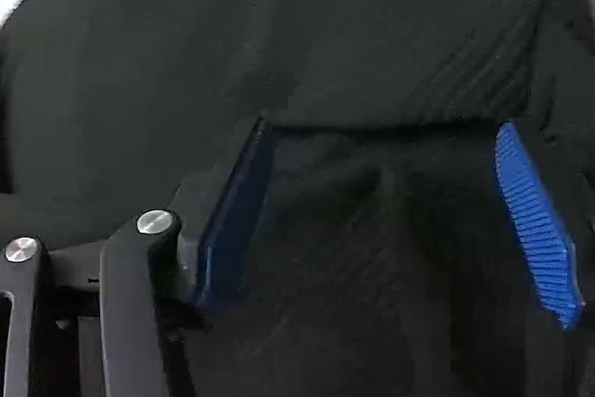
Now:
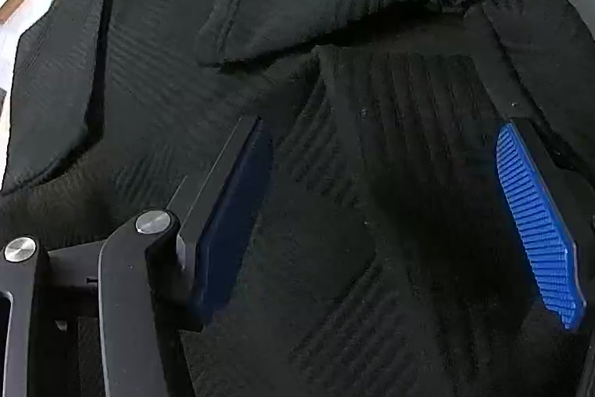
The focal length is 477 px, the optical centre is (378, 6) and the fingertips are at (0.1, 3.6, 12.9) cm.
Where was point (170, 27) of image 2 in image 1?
[189, 45]
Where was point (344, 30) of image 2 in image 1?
[407, 130]
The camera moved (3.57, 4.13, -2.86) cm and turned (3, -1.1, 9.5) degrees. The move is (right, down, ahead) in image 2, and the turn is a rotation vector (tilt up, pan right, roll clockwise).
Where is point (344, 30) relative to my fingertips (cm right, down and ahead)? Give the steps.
In image 1: (407, 130)
Lens distortion: small
With the camera's turn undone = (407, 130) rotated by (-3, 1.1, -9.5) degrees = (439, 150)
Parallax in y = 150 - 30 = 120 px
Pixels from centre = 150 - 6 = 144 px
Depth = (focal length * move down - pixels from centre * move ahead) / parallax = (477 * 4.13 - 144 * (-2.86)) / 120 = (1970.01 - (-411.84)) / 120 = 2381.85 / 120 = 19.8 cm
Right of the camera = (x - centre x) * depth / focal length = (344 - 378) * 19.8 / 477 = -1.4 cm
Down from the camera = (y - centre y) * depth / focal length = (30 - 6) * 19.8 / 477 = 1.0 cm
Offset = (right, down, depth) - fingertips = (-1.4, 1.0, 19.8) - (0.1, 3.6, 12.9) = (-1.5, -2.6, 6.9) cm
Between the fingers? no
